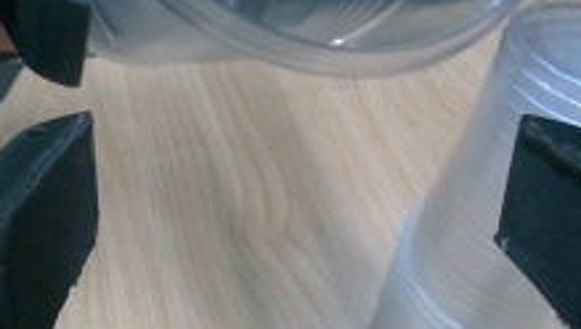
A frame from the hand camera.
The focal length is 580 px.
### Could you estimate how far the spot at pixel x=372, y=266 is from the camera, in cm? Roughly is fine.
32 cm

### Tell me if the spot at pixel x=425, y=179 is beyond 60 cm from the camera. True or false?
false

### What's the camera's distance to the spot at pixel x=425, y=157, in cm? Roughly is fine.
38 cm

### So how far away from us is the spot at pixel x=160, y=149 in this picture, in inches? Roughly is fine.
14 in

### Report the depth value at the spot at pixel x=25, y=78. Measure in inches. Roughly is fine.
16 in

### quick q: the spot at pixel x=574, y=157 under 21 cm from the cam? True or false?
true

